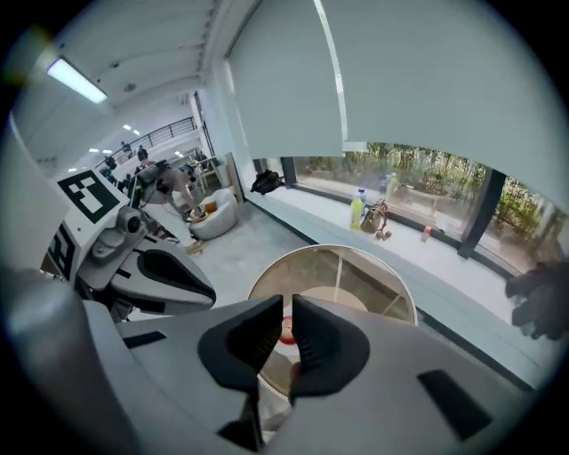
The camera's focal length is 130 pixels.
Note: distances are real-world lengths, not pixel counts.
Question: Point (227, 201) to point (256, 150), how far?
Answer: About 0.94 m apart.

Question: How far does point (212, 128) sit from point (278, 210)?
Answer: I get 3.04 m.

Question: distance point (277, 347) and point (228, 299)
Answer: Around 0.88 m.

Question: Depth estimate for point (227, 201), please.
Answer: It's 2.07 m away.

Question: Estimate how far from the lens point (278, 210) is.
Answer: Looks like 1.67 m.

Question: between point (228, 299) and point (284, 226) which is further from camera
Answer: I think point (284, 226).

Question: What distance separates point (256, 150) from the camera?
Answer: Maybe 1.90 m.

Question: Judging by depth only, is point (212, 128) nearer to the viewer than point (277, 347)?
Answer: no

